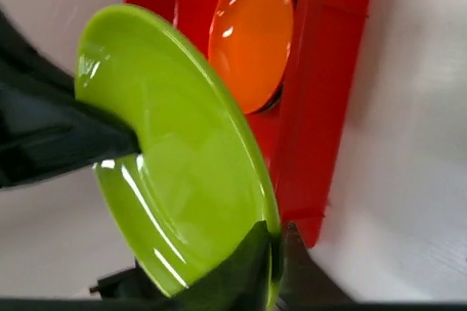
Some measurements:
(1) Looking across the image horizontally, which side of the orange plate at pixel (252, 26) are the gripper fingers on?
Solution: Right.
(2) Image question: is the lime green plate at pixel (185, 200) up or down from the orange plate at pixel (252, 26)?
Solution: Down.
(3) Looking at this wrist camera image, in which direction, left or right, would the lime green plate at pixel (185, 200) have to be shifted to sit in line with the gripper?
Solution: Right.
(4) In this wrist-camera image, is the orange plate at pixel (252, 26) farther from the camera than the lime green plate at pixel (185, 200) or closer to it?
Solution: Farther.
